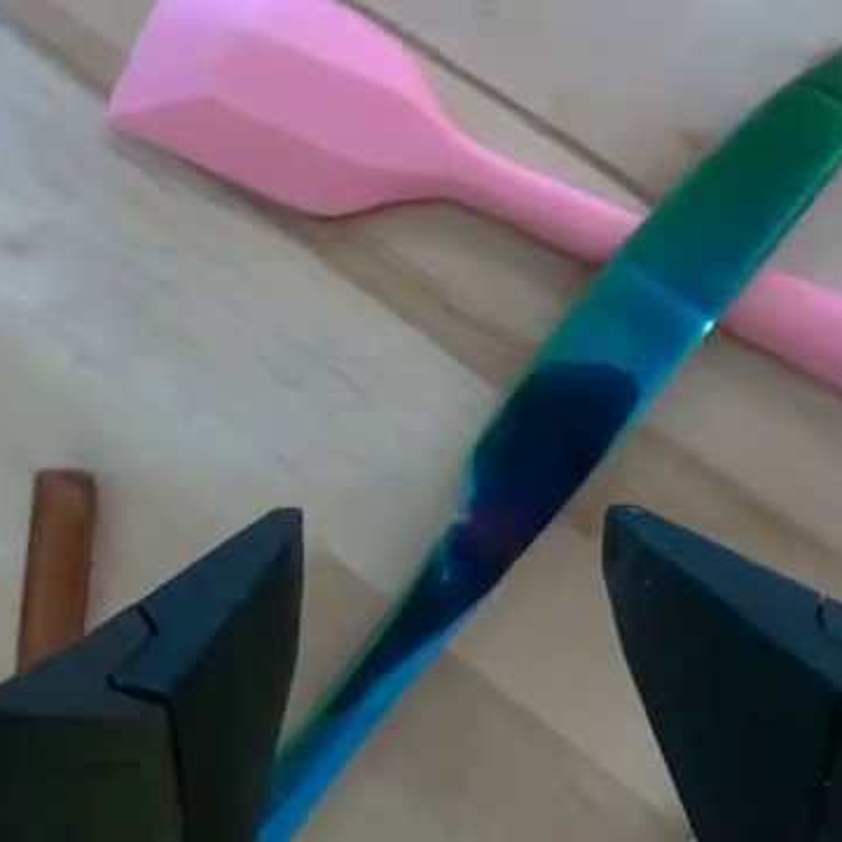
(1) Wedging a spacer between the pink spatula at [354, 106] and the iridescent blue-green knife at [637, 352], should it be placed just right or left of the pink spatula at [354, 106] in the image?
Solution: right
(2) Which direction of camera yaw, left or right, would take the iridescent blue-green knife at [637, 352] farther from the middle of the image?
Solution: left
